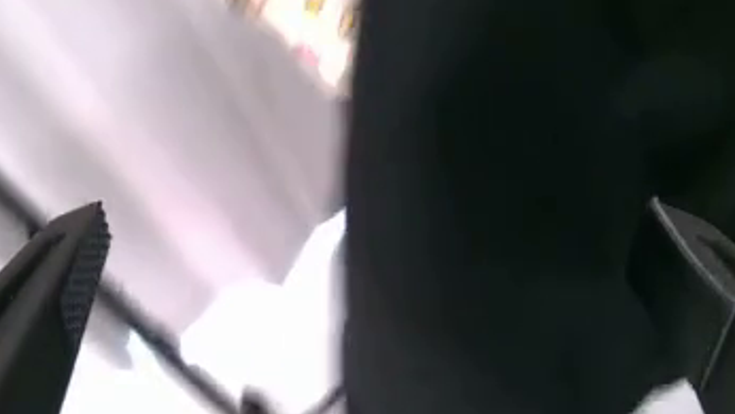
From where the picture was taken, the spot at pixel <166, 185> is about 122.4 cm away.
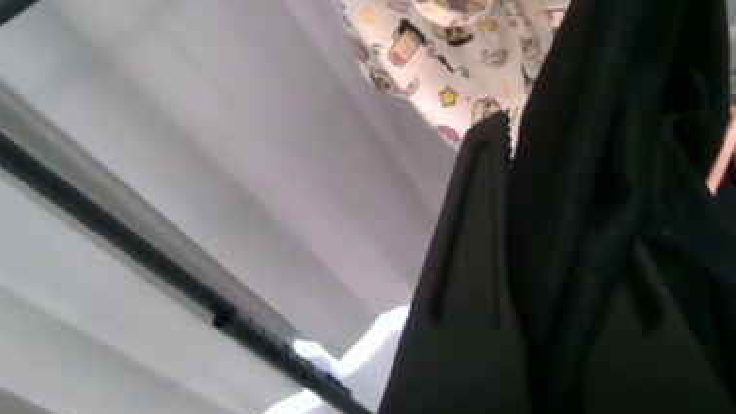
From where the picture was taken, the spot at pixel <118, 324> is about 121.8 cm away.
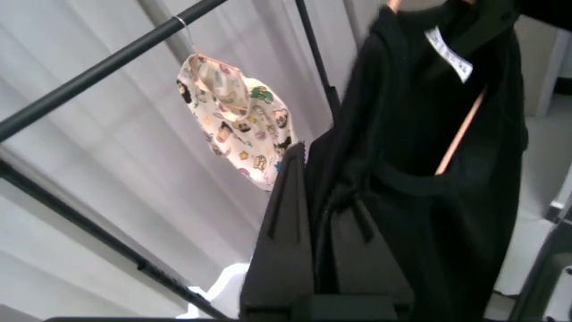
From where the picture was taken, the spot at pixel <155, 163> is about 106.3 cm away.
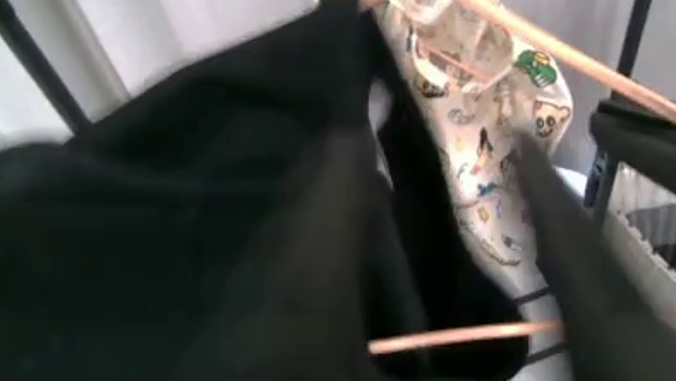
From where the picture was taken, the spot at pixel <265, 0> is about 101.7 cm away.
